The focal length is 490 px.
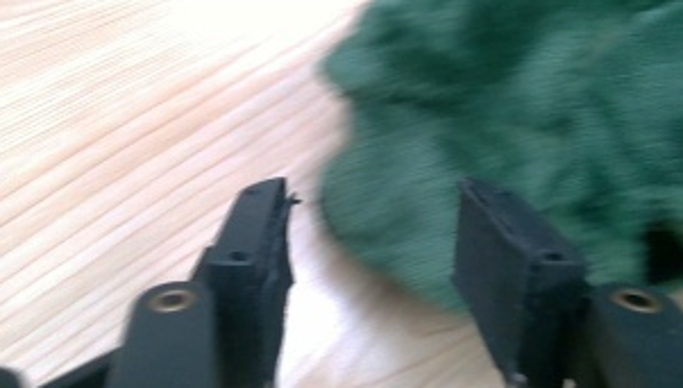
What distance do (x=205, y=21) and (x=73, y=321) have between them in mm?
142

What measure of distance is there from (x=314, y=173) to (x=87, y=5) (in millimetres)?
143

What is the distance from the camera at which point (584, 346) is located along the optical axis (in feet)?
0.226

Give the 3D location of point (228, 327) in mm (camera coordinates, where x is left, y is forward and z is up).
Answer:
(17, 73, -20)

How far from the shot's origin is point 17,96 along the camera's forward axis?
0.202m

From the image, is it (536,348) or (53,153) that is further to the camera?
(53,153)

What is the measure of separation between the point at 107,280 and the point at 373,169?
99 mm

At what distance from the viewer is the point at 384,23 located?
14.7cm

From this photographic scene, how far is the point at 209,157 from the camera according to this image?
191 millimetres

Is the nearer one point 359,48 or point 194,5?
point 359,48

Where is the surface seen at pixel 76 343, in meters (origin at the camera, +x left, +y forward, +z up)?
(0.087, 0.157, -0.049)

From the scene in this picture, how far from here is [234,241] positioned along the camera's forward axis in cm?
7.7

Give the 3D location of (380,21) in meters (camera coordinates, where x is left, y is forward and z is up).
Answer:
(-0.011, 0.148, 0.052)

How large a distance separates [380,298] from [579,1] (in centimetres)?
12.3

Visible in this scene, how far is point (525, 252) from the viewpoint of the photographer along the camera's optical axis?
7.2 cm

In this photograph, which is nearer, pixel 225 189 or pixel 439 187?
pixel 439 187

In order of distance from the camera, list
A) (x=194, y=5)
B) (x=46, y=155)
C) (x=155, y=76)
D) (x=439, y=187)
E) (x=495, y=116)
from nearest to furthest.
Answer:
(x=439, y=187), (x=495, y=116), (x=46, y=155), (x=155, y=76), (x=194, y=5)

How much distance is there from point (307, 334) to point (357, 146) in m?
0.064

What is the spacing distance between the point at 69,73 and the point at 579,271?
0.215m

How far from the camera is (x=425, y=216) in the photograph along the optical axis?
139 mm

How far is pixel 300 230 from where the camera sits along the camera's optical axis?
0.178 m

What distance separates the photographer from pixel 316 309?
0.543 feet

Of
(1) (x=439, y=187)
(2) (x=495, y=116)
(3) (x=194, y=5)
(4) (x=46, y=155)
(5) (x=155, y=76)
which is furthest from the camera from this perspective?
(3) (x=194, y=5)
